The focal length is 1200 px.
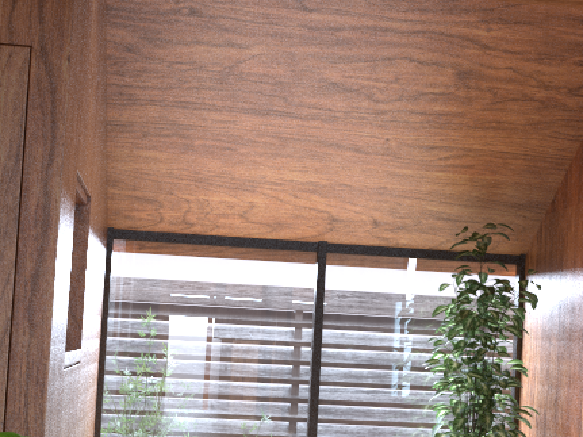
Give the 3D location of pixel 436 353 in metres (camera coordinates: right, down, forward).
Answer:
(0.79, 0.74, 6.49)

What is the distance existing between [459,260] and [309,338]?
0.97m

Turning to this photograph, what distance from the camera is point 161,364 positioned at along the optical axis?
6631mm

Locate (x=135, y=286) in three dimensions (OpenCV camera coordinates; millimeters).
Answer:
(-861, 376, 6657)

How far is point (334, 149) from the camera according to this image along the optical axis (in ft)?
20.1

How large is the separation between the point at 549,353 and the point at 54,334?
336 centimetres

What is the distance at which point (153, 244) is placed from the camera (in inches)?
263

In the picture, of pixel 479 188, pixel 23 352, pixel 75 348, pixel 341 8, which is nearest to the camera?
pixel 23 352

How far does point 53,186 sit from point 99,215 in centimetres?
211

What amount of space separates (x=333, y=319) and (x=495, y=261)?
3.25 ft

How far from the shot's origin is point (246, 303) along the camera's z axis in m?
6.71

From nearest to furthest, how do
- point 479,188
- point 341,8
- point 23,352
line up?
point 23,352 < point 341,8 < point 479,188

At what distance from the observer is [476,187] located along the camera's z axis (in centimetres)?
637

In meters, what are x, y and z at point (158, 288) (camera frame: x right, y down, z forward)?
(-0.74, 0.39, 6.67)

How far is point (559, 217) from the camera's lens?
633cm

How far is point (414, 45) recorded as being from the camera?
18.1ft

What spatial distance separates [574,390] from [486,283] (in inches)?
43.7

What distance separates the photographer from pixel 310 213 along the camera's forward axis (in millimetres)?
6550

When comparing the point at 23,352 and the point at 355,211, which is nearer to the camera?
the point at 23,352

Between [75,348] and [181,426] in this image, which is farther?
[181,426]

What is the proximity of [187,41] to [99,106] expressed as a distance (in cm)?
54

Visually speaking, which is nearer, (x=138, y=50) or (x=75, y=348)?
(x=75, y=348)

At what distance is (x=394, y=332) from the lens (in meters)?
6.79
